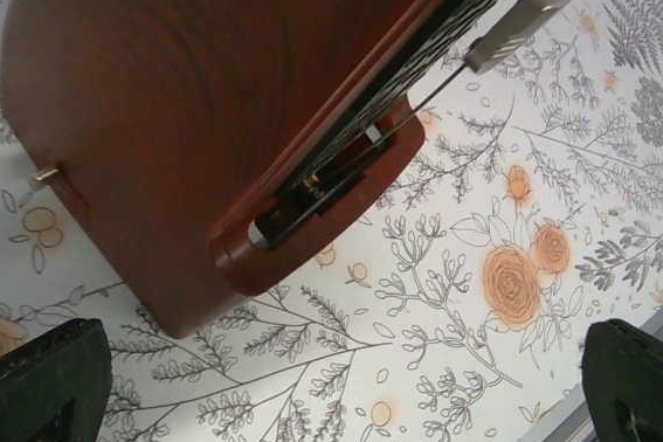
The lateral offset of the small reddish-brown wooden pyramid metronome near (x=237, y=15) from the gripper fingertips is 0.6 inches left.
The distance between the lens and the small reddish-brown wooden pyramid metronome near (x=237, y=15) is 2.9 inches.
The up/down offset of the small reddish-brown wooden pyramid metronome near (x=237, y=15) from the tool axis, in the gripper's frame, is 2.4 inches up.
